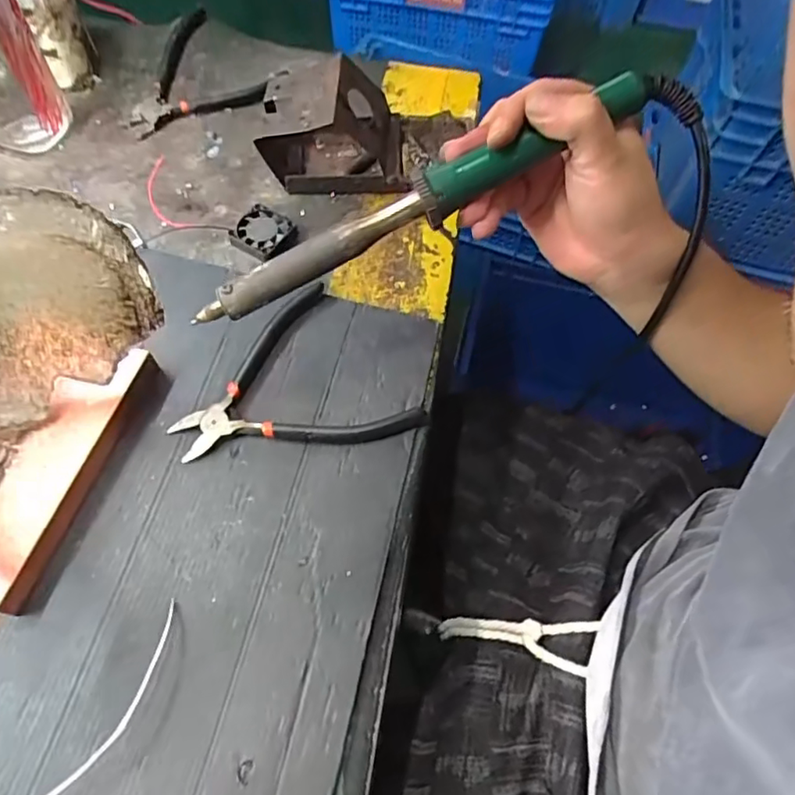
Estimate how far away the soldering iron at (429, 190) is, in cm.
31.9
